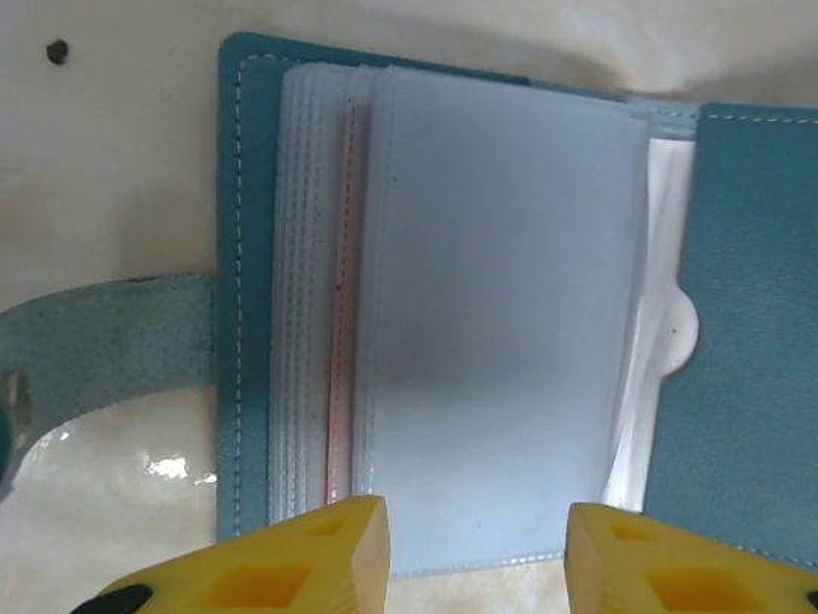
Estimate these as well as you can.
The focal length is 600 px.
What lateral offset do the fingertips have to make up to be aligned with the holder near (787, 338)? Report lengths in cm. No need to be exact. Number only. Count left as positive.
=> -7
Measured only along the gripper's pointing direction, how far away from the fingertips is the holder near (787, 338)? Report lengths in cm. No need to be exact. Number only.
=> 5
